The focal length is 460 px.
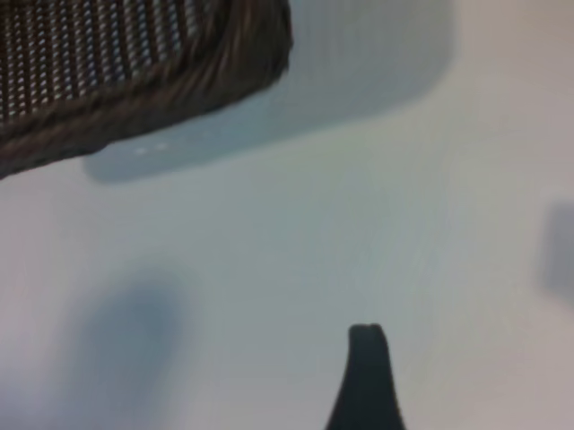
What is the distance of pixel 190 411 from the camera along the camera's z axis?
0.347m

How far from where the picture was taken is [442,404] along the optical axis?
0.935 feet

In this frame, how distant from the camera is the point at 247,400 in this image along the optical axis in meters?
0.333
